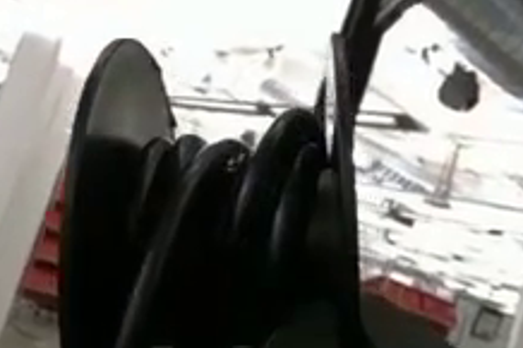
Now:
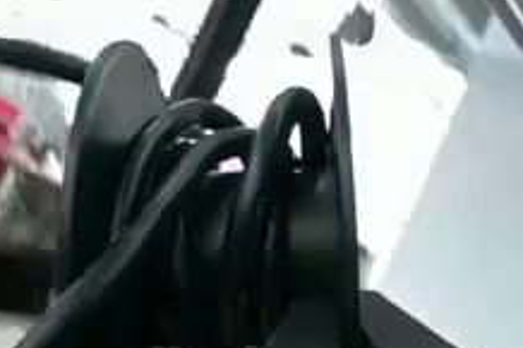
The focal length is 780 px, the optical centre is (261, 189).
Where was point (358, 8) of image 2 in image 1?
[458, 68]
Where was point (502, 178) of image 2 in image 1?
out of view
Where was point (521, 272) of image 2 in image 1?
out of view
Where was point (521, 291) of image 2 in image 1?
out of view
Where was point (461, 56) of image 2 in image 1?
out of view
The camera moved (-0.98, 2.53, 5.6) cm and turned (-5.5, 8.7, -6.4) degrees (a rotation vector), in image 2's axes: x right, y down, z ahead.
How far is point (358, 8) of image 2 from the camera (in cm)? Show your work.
In image 1: (458, 68)
Lens distortion: small
With the camera's turn undone = (458, 68) rotated by (5.5, -8.7, 6.4) degrees = (354, 11)
Shift in x = 354 − 358 = -4 px, too small to triangulate
Estimated depth ≈ 420.8 cm
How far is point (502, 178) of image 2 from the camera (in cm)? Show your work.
In image 1: out of view, so can't triangulate
Estimated depth ≈ 368.3 cm
